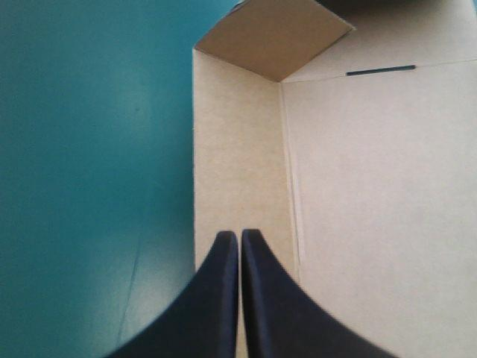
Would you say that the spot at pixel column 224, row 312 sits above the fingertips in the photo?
No.

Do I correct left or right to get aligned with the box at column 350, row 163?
Going by the photo, right.

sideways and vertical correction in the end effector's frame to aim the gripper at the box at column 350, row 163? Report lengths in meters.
It's 0.099 m right and 0.043 m down in the gripper's frame.

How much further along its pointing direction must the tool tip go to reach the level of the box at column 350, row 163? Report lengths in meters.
0.194 m from the fingertips.

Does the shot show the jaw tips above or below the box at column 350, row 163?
The jaw tips appear below the box at column 350, row 163 in the shot.

